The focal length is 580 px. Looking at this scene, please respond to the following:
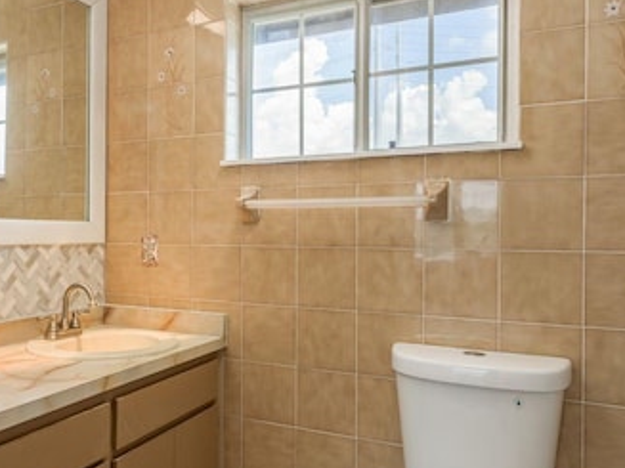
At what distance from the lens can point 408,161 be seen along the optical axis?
180cm

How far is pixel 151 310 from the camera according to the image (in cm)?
207

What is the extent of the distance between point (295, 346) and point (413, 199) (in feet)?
2.04

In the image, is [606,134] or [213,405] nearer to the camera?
[606,134]

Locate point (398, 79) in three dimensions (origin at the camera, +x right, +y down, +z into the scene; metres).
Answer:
(0.27, -0.51, 1.97)

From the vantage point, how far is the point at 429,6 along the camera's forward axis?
1937mm

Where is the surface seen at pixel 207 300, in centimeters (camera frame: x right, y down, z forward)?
(-38, 24, 203)

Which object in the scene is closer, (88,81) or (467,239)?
(467,239)

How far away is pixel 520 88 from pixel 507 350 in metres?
0.73

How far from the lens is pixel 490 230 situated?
1742 mm

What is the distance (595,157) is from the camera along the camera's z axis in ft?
5.45

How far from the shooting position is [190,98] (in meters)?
2.05

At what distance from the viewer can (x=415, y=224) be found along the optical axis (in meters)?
1.81

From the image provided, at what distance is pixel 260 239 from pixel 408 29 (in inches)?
33.2

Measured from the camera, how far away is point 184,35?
2057 millimetres

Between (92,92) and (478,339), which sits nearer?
(478,339)

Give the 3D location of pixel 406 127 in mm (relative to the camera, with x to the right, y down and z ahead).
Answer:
(293, -350, 1956)

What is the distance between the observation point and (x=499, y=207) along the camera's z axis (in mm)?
1734

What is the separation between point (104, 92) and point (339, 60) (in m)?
0.91

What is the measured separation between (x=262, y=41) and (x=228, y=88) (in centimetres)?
25

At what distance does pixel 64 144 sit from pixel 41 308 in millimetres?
599
